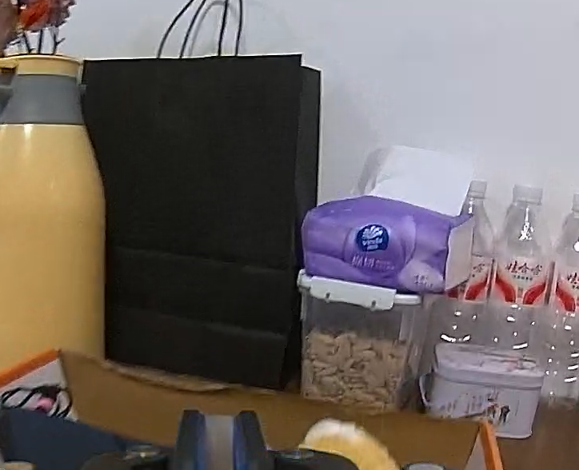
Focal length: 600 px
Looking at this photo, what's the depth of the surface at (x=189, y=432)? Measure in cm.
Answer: 11.1 centimeters
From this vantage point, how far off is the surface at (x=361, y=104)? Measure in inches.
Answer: 25.1 inches
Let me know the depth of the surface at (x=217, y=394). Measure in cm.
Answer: 40.8 centimeters
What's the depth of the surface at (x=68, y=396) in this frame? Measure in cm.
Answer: 43.1 centimeters
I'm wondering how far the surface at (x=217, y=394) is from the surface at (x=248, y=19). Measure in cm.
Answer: 43.8 centimeters
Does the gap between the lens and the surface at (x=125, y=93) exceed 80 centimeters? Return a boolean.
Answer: False
